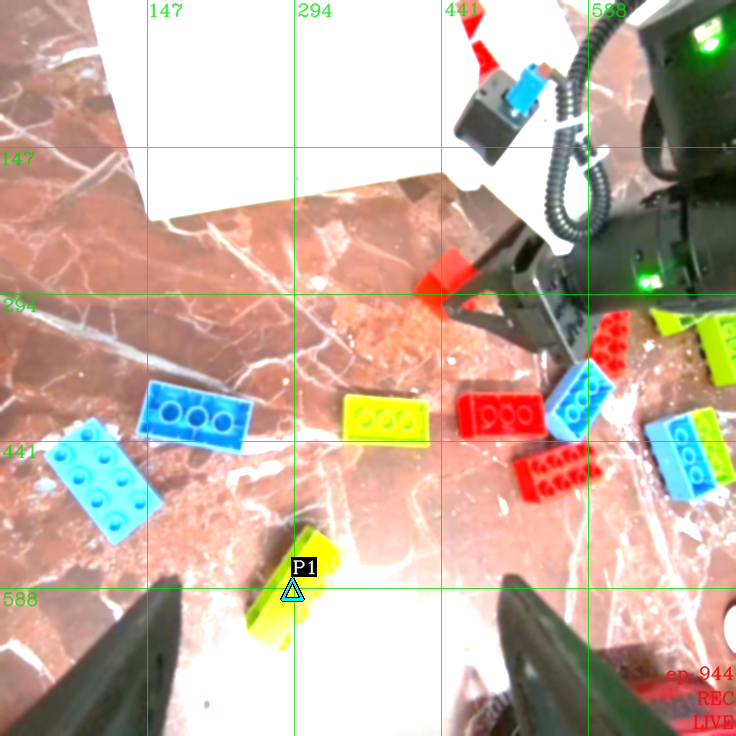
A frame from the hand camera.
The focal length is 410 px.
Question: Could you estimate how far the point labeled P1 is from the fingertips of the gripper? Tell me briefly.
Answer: About 16.8 cm.

